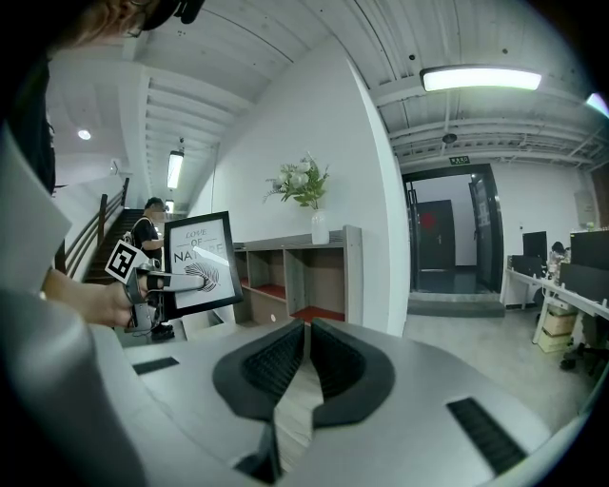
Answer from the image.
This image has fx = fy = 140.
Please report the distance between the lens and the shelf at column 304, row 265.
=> Estimated at 0.626m.
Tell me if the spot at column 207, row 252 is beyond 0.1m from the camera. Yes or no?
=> Yes
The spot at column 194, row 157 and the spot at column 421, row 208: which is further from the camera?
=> I'd go with the spot at column 421, row 208.
